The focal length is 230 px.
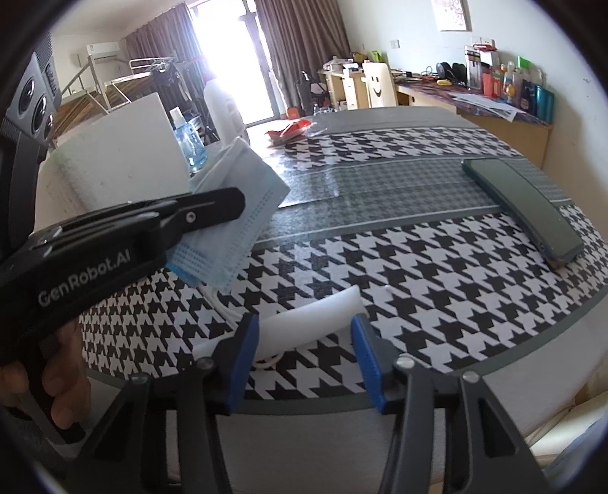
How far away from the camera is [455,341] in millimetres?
105

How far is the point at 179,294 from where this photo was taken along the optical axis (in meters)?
0.17

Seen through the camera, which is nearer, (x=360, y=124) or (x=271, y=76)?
(x=360, y=124)

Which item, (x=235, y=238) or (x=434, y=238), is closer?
(x=235, y=238)

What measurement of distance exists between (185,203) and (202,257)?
30 mm

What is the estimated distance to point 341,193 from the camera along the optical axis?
0.707ft

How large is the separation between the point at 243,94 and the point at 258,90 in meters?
0.26

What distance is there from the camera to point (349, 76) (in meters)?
1.30

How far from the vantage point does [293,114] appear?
9.334 ft

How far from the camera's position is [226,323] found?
0.15 metres

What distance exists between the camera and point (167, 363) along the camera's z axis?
0.13 m

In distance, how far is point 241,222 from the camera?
0.419 feet

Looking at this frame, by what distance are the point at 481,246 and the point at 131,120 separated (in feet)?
1.14

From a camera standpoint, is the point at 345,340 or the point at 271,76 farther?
the point at 271,76

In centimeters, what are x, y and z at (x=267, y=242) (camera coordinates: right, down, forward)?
(-3.1, -1.4, 19.2)

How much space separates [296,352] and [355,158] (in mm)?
235

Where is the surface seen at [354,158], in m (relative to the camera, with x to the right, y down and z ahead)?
(0.062, -0.125, 0.266)

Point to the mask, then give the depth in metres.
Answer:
[252,212], 0.132 metres
